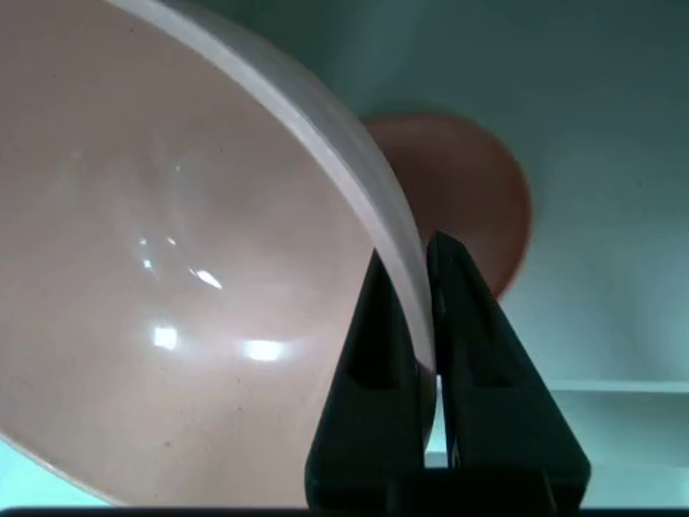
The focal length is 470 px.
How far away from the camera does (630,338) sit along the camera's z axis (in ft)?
0.623

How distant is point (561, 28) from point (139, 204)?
0.253 metres

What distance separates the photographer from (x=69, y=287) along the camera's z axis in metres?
0.159

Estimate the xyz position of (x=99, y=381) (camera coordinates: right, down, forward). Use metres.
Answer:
(-0.080, 0.040, 0.161)

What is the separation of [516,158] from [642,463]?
0.315m

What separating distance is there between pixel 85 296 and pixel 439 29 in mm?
264

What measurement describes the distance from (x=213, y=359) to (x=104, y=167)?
0.233 ft

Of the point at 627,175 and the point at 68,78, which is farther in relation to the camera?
the point at 627,175

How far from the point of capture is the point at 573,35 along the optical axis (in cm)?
26.1

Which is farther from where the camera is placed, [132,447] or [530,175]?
[530,175]

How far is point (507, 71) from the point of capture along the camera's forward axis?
0.889 ft

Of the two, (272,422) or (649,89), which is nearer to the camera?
(272,422)

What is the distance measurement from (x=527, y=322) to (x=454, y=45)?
0.187 m

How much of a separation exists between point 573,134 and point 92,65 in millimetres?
217

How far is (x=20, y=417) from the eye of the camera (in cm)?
15.1

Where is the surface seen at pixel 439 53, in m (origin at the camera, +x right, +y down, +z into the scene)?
(0.061, -0.131, 0.296)

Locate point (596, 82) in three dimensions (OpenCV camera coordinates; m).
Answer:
(0.137, -0.096, 0.243)

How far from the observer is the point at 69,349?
0.159m

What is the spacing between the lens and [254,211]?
0.152m

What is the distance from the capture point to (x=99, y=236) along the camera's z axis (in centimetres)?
16.0

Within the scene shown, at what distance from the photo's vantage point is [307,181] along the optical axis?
0.139 meters
